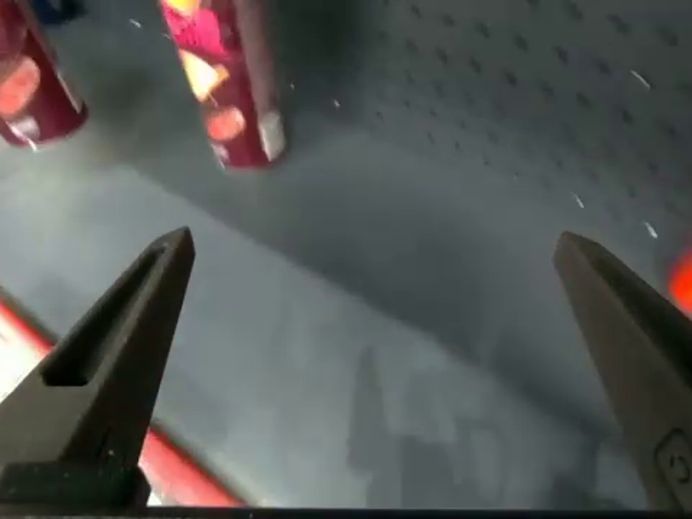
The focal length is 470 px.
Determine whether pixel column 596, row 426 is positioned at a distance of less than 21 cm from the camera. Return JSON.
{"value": false}
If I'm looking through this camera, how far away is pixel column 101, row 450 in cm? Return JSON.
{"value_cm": 7.5}
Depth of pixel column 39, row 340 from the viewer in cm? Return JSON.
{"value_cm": 33.1}
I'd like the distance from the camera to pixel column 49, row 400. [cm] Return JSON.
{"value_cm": 7.2}
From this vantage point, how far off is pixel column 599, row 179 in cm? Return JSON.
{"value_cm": 37.1}
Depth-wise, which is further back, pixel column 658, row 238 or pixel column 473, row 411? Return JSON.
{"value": "pixel column 658, row 238"}
